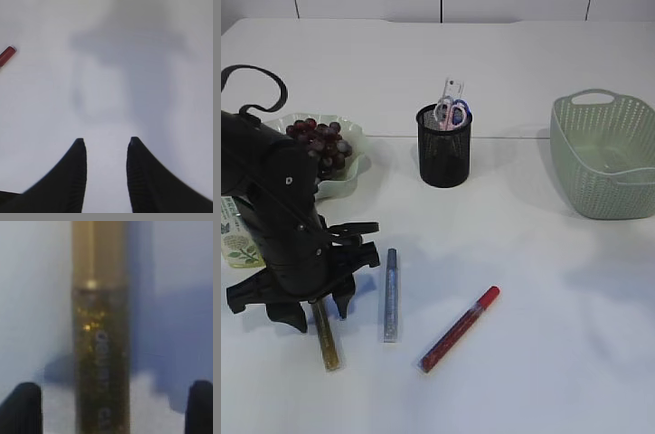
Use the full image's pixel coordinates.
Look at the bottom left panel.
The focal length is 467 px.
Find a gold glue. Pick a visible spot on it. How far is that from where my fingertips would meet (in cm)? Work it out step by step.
Where the fingertips would meet: at (115, 414), depth ≈ 12.0 cm
Gold glue: at (99, 364), depth ≈ 11.7 cm
Ahead = object depth − fingertip depth = 11.7 − 12.0 = -0.3 cm
Right of the fingertips ≈ -0.4 cm
Down from the fingertips ≈ -1.3 cm
Total distance = √(ahead² + right² + down²) = √((-0.3)² + (-0.4)² + (-1.3)²) = 1.4 cm
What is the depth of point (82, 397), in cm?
12.0
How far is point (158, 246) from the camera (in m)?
0.121
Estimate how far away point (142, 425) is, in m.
0.134
